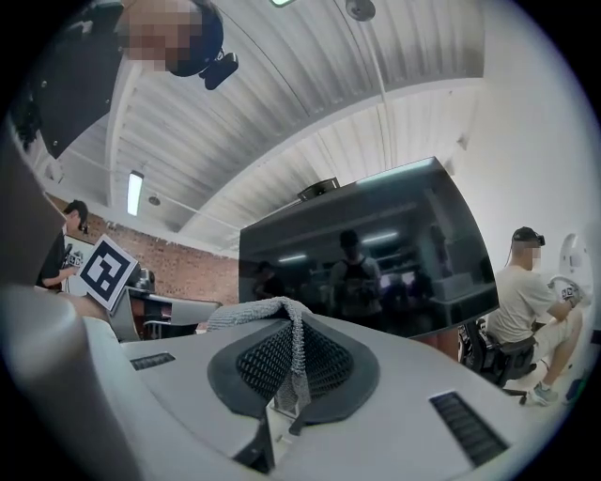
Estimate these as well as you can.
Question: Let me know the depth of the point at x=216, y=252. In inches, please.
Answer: Roughly 153.0in from the viewpoint.

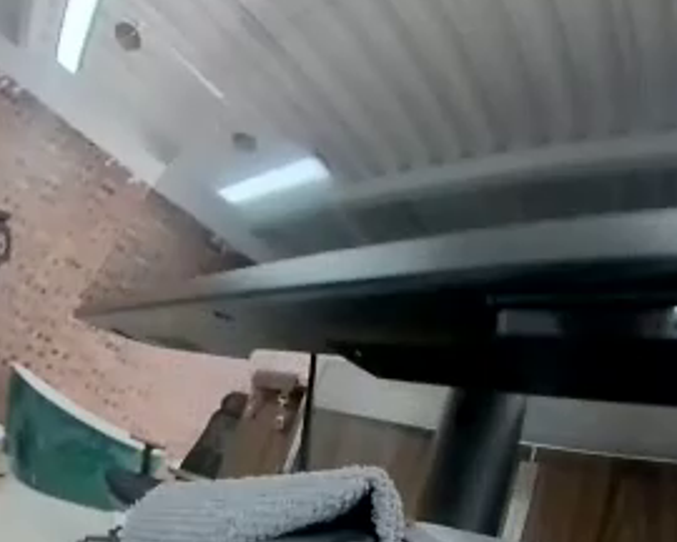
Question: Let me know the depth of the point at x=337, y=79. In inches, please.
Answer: Roughly 95.8in from the viewpoint.

